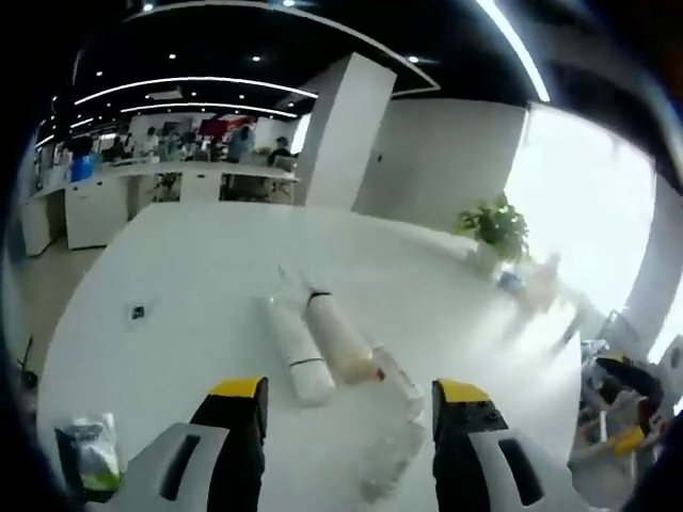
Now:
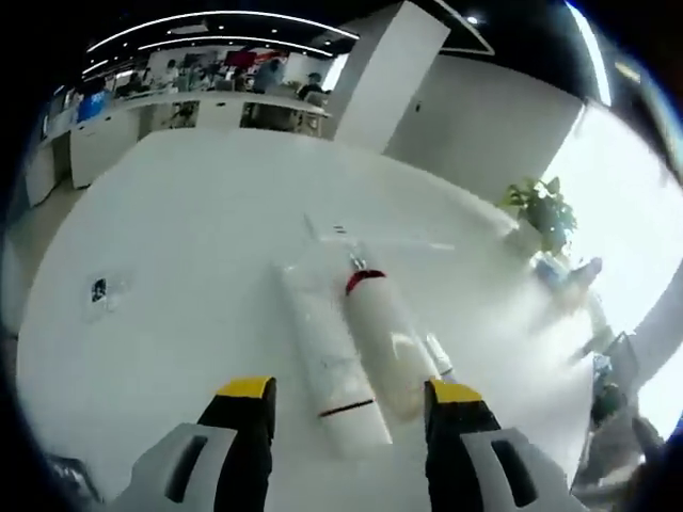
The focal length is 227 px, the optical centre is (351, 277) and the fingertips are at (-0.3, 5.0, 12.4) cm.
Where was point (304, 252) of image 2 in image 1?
[281, 289]
